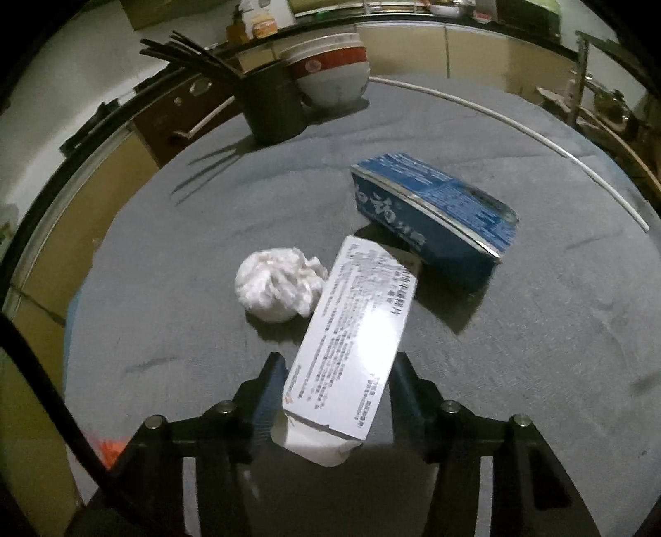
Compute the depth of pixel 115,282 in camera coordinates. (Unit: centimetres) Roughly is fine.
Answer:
Roughly 22 centimetres.
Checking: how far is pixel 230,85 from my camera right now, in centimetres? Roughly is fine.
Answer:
Roughly 21 centimetres.
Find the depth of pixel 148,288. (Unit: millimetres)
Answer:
Roughly 197 millimetres.
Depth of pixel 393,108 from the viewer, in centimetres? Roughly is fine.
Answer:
Roughly 27 centimetres.
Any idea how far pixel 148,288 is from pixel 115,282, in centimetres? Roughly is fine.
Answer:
Roughly 9 centimetres.
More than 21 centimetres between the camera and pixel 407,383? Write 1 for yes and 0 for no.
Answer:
0
